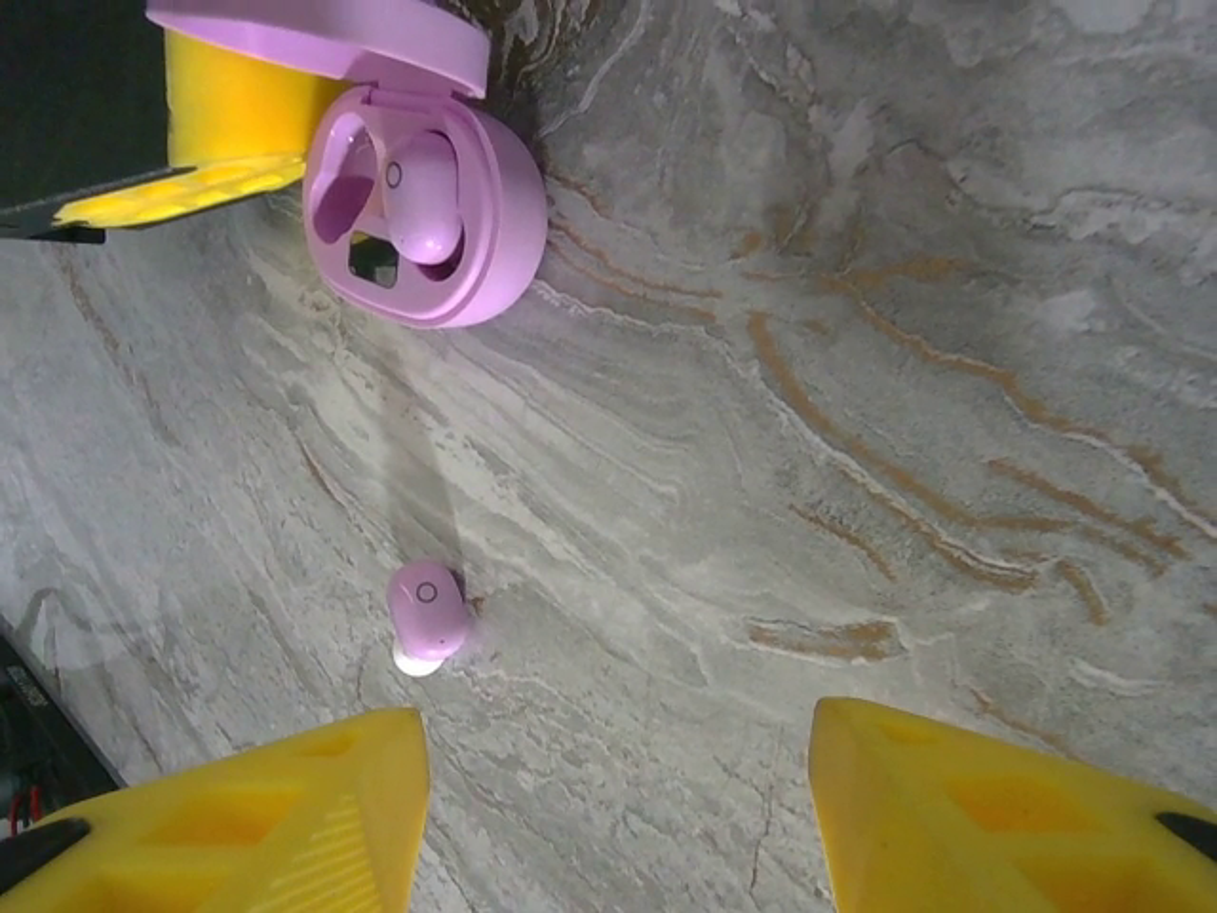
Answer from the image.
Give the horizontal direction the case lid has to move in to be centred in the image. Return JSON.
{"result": "right"}
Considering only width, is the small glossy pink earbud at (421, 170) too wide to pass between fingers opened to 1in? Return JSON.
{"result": false}
